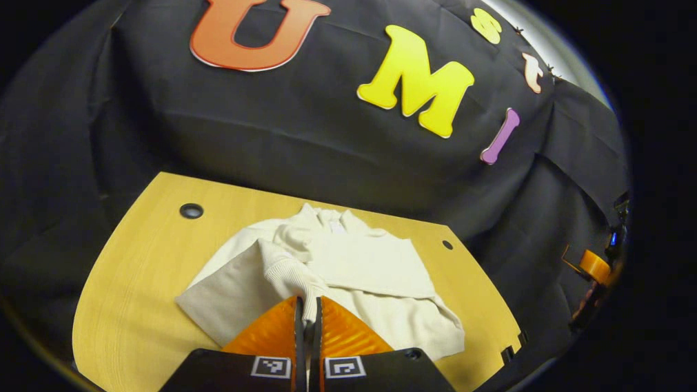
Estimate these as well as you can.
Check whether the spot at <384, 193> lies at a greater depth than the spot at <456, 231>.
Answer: no
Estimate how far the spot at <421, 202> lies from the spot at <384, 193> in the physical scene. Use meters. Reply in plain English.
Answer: 0.182 meters
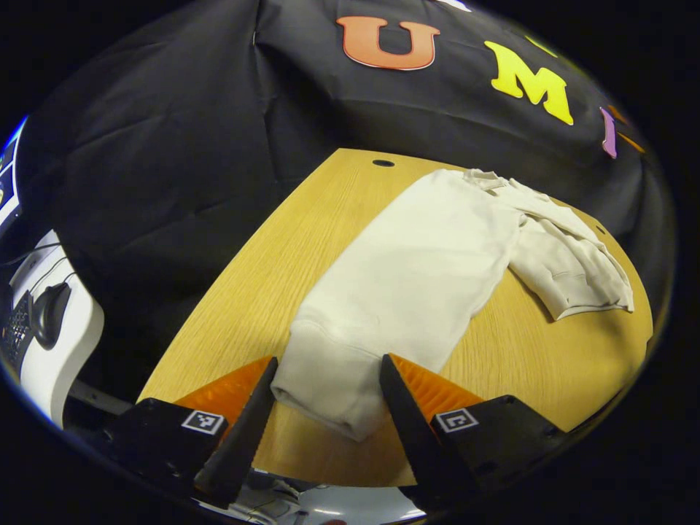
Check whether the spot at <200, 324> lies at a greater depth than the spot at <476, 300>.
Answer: no
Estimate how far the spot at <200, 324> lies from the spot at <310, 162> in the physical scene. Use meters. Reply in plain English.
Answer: 0.691 meters
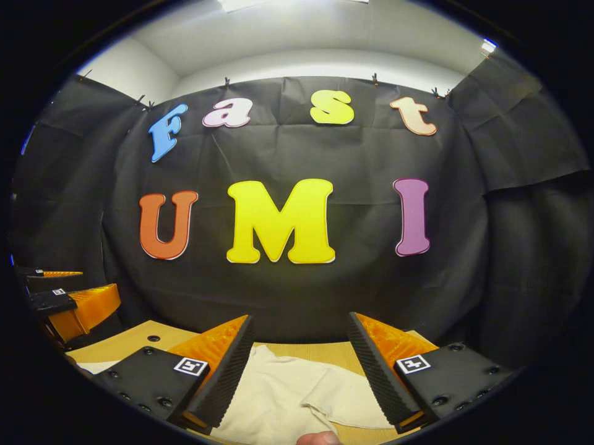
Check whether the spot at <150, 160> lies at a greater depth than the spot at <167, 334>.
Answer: yes
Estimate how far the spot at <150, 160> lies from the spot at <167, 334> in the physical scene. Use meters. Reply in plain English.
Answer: 0.895 meters
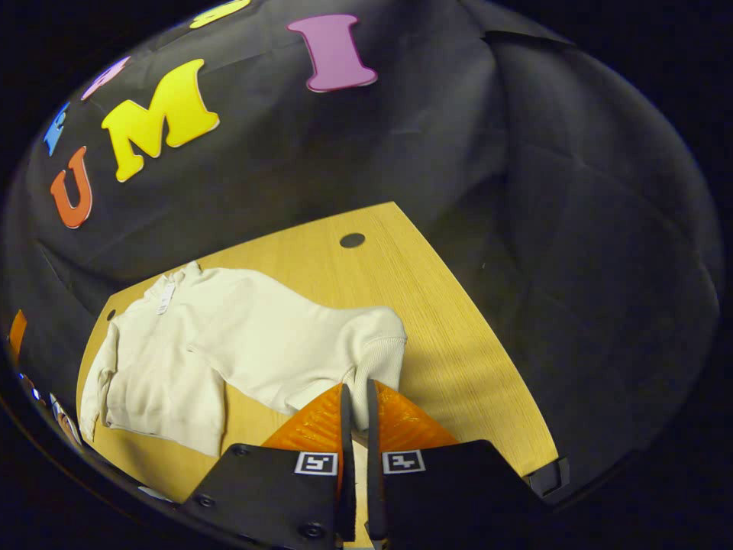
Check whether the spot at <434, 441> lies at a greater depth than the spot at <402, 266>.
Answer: no
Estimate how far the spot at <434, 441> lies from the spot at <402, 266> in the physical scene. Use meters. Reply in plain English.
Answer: 0.360 meters
